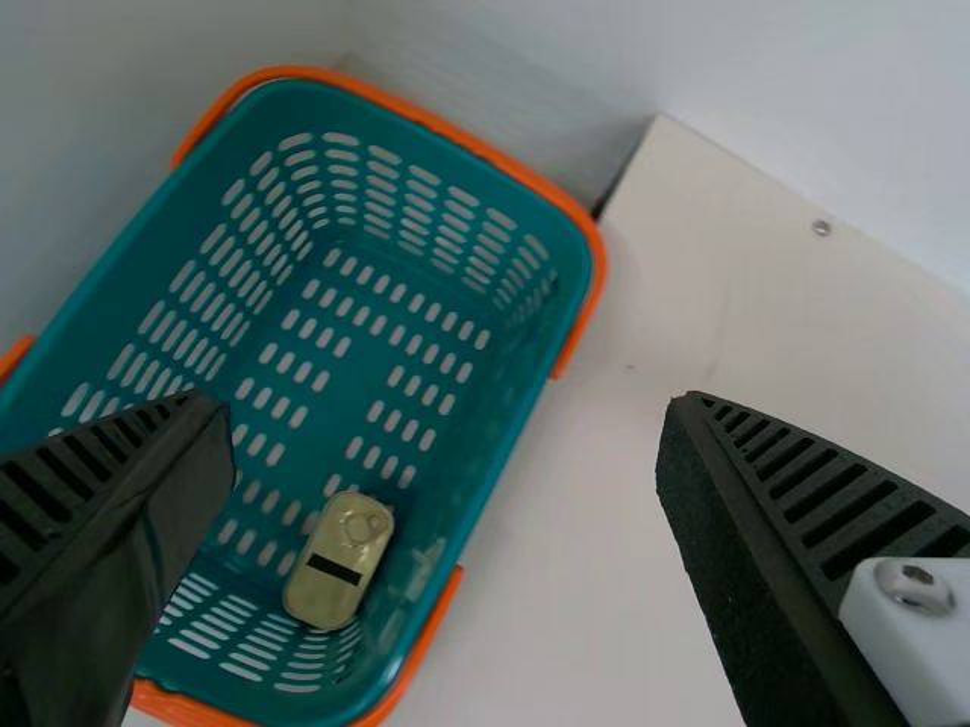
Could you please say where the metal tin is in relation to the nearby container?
Inside the basket.

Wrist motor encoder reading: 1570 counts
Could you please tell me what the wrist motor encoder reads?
The wrist motor encoder reads 1570 counts.

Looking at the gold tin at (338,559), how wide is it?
5.5 cm

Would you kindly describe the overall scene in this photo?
A teal plastic basket with orange trim and slotted sides sits on a white surface near a pale wall. A gold-coloured tin with a ring pull and a black bar across it lies inside. Two dark, ridged gripper fingers are visible at the left and right edges of the view.

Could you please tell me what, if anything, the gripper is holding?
Nothing; the gripper is open and empty.

